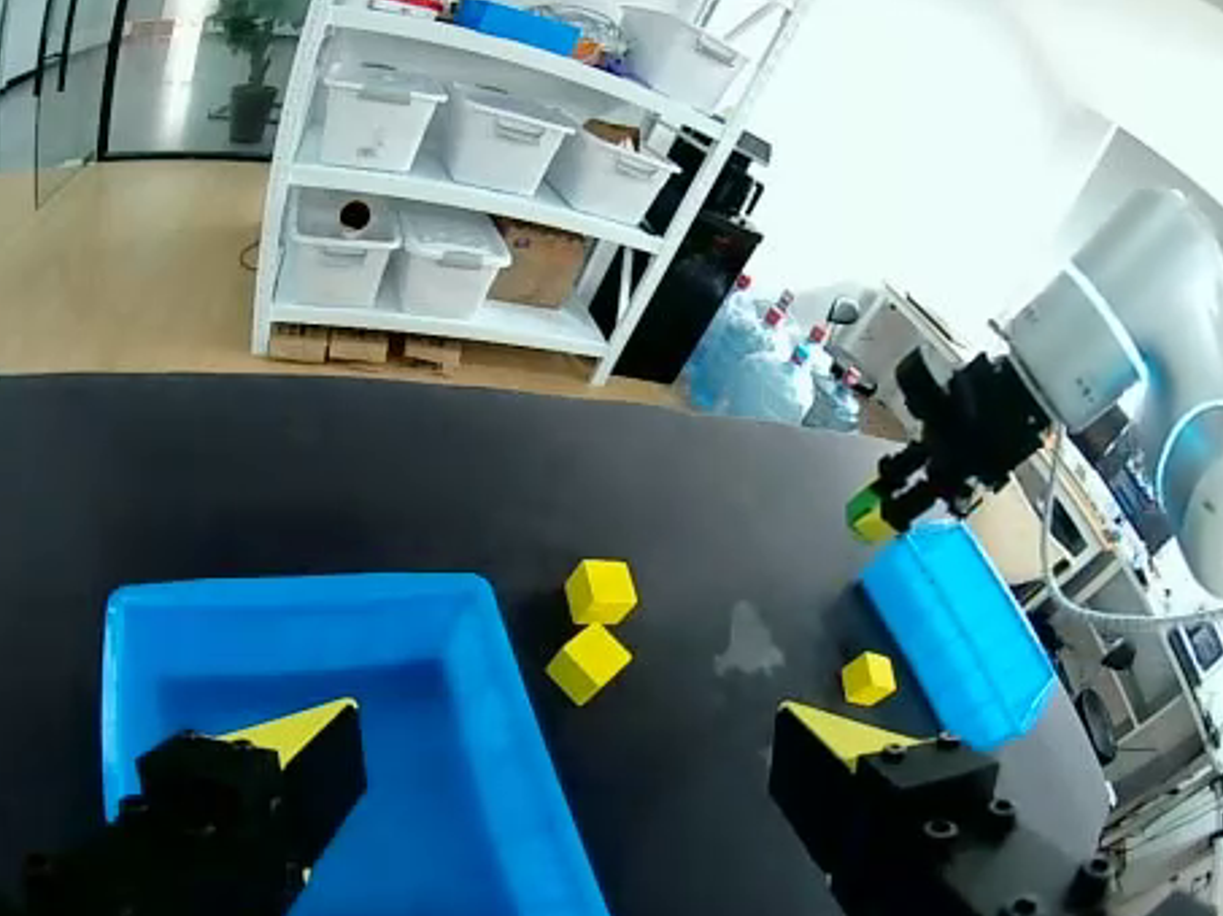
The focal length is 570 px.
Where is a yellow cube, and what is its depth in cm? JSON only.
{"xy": [589, 655], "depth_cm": 30.0}
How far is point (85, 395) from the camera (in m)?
0.292
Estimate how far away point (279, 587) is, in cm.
21.2
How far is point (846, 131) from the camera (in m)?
1.967
